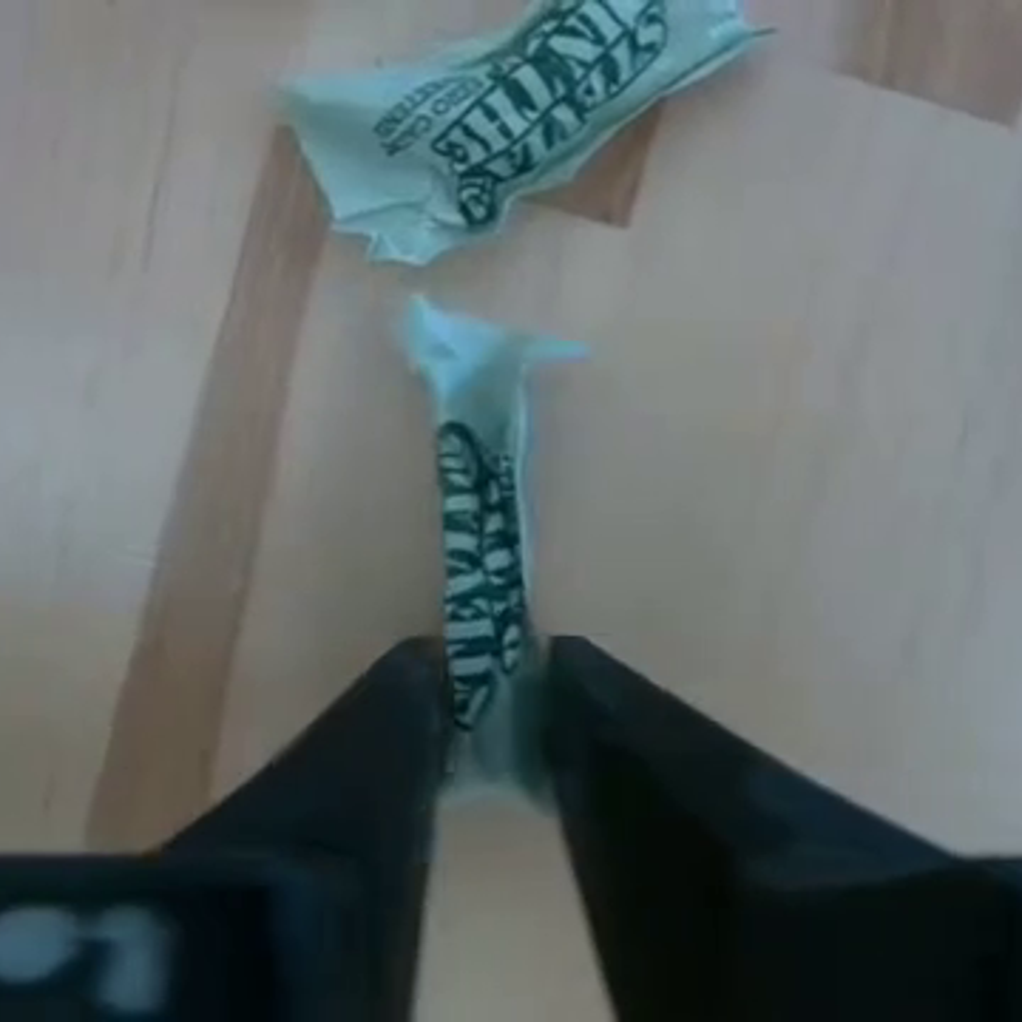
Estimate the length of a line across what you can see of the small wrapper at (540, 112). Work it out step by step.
True size ≈ 5.3 cm
Opposite edges: (323, 184), (754, 42)
Apparent size = √((754 − 323)² + (184 − 42)²) = 454 px
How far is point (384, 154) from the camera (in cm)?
9.9
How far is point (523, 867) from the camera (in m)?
0.113
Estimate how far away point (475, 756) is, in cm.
10.7
